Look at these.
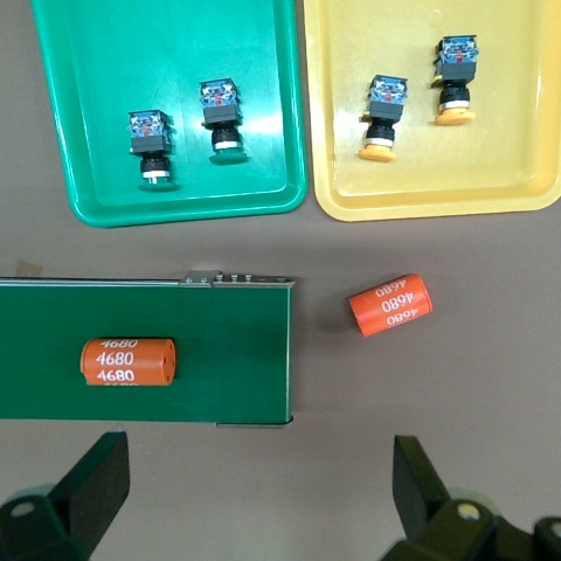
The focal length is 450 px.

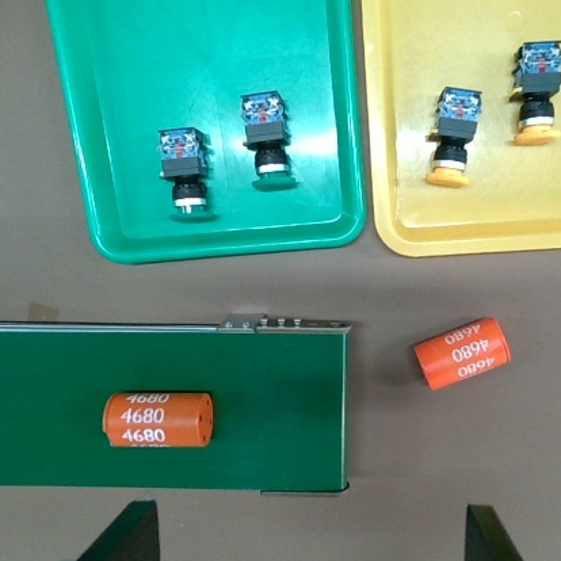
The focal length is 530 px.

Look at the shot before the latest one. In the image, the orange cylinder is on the left.
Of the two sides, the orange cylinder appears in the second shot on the left.
